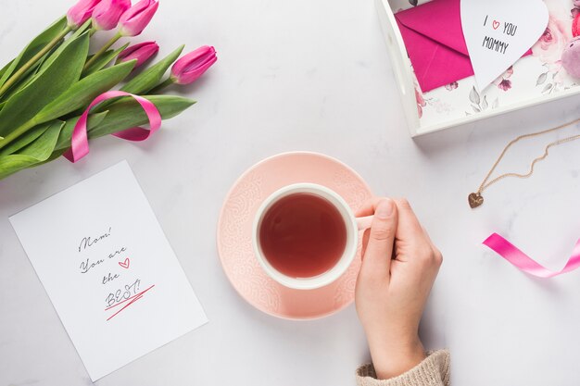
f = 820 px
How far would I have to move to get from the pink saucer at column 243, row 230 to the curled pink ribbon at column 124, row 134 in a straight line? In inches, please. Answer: 5.2 in.
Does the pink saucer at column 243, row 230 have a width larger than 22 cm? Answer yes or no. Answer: No.
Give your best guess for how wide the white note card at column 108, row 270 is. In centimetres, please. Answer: 11.4 cm.
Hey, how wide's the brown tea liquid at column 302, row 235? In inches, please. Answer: 2.8 in.
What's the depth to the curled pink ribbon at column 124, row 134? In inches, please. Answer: 27.5 in.
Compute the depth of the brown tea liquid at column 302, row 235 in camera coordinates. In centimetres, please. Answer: 67.7 cm.
